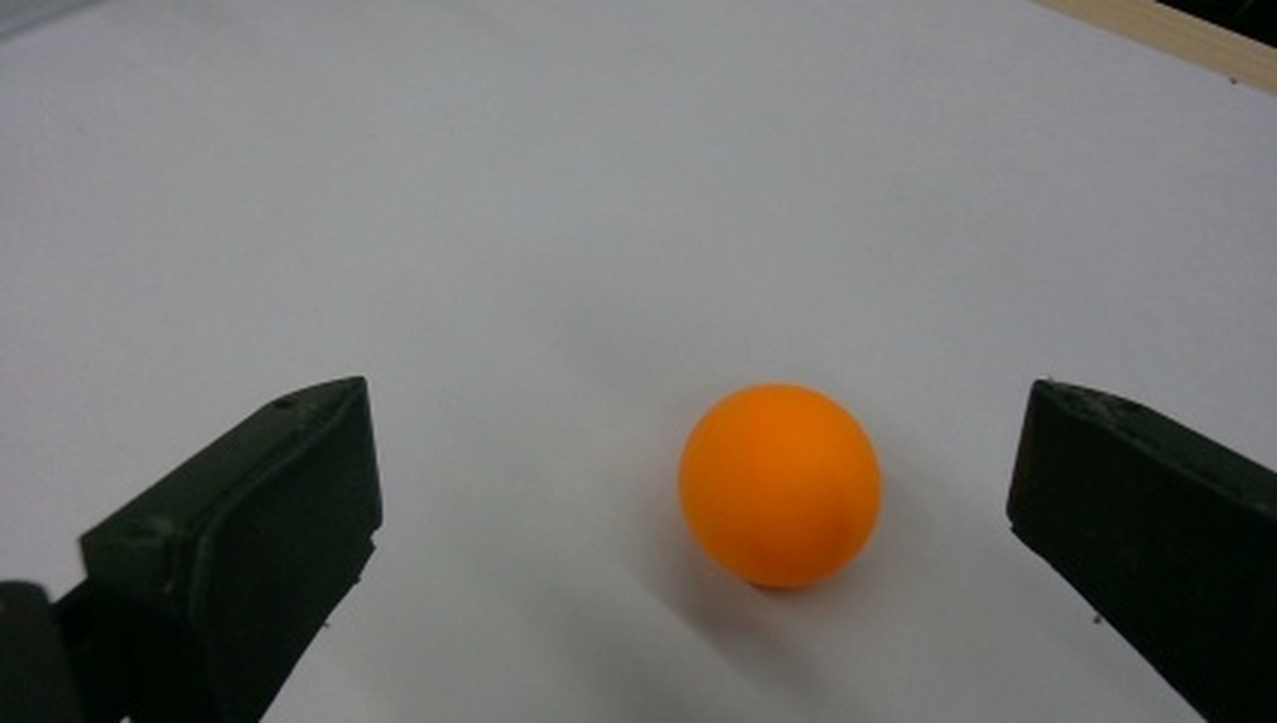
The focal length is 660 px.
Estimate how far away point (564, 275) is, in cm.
18.3
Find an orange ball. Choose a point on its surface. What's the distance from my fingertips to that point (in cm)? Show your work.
Where the fingertips would meet: pixel (689, 410), depth ≈ 11.2 cm
Orange ball: pixel (778, 471), depth ≈ 11.5 cm
Ahead = object depth − fingertip depth = 11.5 − 11.2 = 0.3 cm
Right of the fingertips ≈ 1.6 cm
Down from the fingertips ≈ 1.1 cm
Total distance = √(ahead² + right² + down²) = √(0.3² + 1.6² + 1.1²) = 2.0 cm
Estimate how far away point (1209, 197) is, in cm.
20.7
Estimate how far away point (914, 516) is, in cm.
14.9
